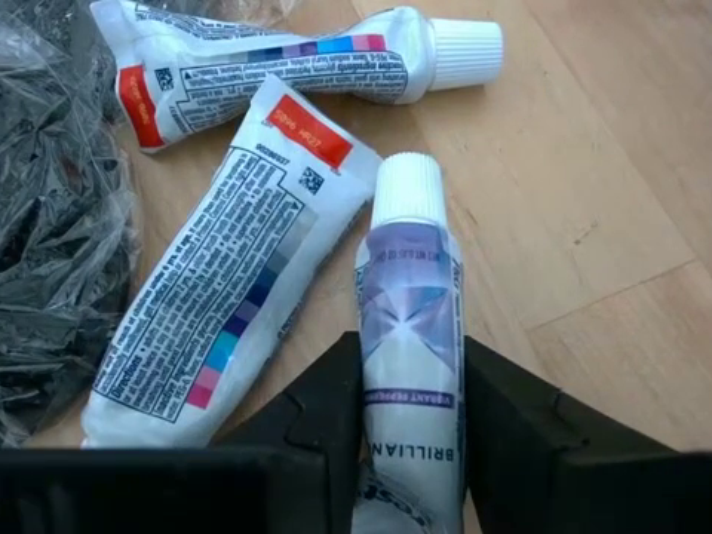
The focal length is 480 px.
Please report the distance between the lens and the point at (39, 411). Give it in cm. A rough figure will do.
10
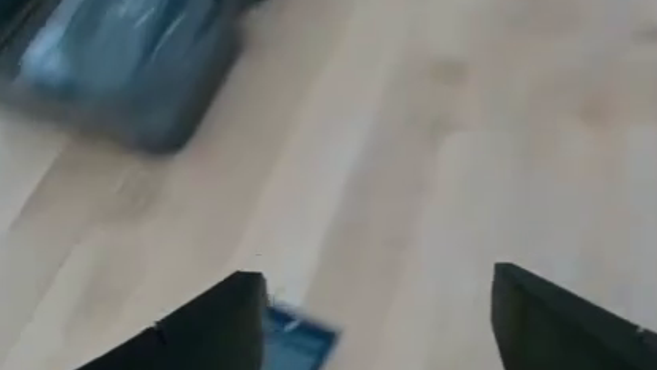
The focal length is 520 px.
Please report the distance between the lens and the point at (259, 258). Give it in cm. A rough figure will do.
30
